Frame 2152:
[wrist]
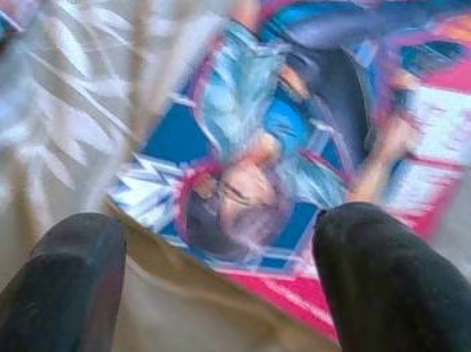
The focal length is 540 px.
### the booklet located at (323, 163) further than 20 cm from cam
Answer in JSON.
{"answer": true}

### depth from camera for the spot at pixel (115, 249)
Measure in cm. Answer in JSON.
{"answer_cm": 9.1}

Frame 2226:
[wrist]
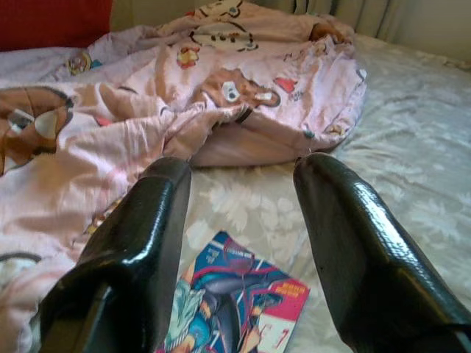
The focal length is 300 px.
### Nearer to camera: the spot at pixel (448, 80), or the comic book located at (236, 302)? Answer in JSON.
{"answer": "comic book located at (236, 302)"}

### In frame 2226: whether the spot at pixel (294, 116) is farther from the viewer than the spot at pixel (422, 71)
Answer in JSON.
{"answer": false}

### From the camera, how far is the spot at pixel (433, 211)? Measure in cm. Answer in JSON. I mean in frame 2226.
{"answer_cm": 53.3}

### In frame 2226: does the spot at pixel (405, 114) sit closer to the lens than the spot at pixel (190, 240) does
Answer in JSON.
{"answer": false}

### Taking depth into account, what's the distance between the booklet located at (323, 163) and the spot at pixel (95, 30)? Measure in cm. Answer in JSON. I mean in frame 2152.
{"answer_cm": 14.1}

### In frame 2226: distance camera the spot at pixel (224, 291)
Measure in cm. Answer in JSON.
{"answer_cm": 36.7}

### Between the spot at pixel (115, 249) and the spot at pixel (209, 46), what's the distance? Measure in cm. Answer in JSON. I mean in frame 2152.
{"answer_cm": 20.9}

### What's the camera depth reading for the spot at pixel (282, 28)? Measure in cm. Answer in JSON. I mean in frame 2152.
{"answer_cm": 28.8}

